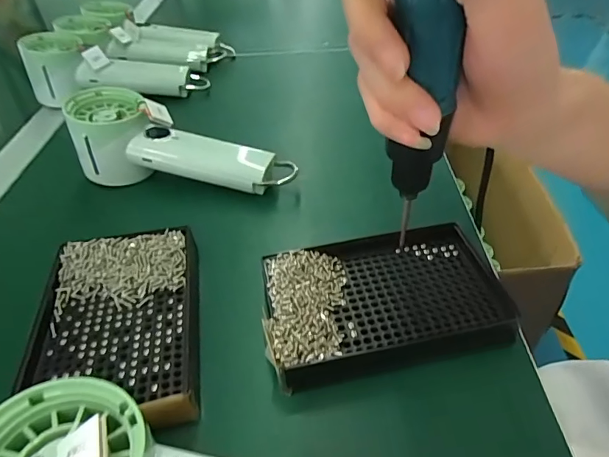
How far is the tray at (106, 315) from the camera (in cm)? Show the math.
Edges: (155, 230), (153, 428)
Real size ≈ 12.1 cm
Size in pixels = √((155 - 153)² + (428 - 230)²) = 198 px
Focal length ≈ 430 px
Depth = focal length × real size / size in pixels = 430 × 12.1 / 198 = 26.3 cm
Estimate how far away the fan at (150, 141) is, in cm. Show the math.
Edges: (77, 156), (297, 166)
Real size ≈ 19.2 cm
Size in pixels = √((297 - 77)² + (166 - 156)²) = 220 px
Depth = focal length × real size / size in pixels = 430 × 19.2 / 220 = 37.5 cm
